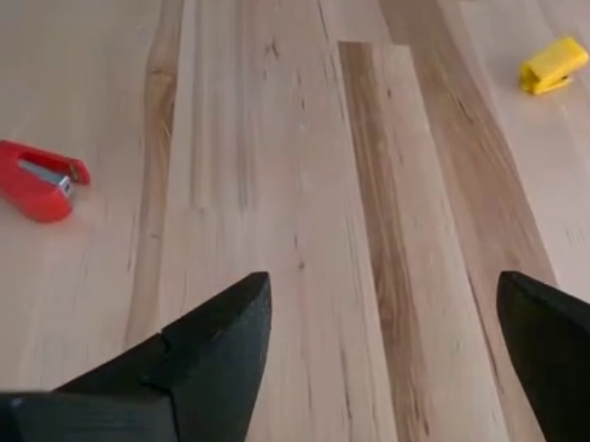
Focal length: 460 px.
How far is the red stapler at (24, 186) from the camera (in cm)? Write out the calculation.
Actual span ≈ 2.6 cm
Edges: (18, 209), (35, 148)
Span in the image = √((35 − 18)² + (209 − 148)²) = 63 px
Depth = focal length × actual span ÷ span in the image = 460 × 2.6 ÷ 63 = 19.0 cm
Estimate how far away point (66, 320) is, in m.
0.170
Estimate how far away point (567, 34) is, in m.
0.318
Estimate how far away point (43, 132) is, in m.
0.208
